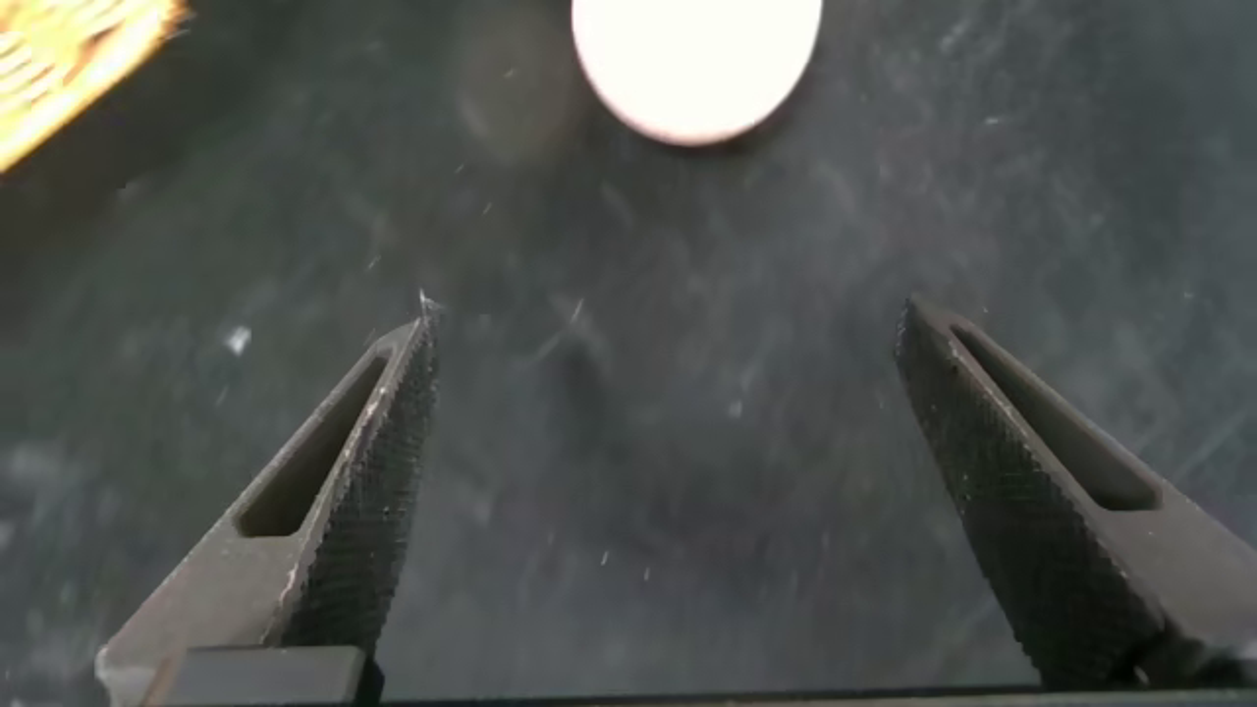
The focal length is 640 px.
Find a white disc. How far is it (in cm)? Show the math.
Location: (696, 61)
Edge pixels: (586, 72), (802, 72)
Span in the image = 802 - 586 = 216 px
True span ≈ 6.1 cm
Distance from the camera = focal length · true span / span in the image = 640 · 6.1 / 216 = 18.1 cm
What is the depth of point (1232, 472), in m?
0.248
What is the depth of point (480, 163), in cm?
18.9
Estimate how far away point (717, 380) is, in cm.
20.6
